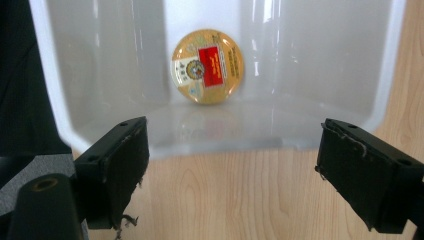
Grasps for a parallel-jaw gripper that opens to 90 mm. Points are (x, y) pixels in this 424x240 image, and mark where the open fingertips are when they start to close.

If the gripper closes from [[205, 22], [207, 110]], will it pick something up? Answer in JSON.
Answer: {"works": false, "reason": "blocked"}

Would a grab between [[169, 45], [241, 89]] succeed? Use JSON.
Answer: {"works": false, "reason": "blocked"}

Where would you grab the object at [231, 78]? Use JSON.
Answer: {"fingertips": [[164, 69], [247, 66]]}

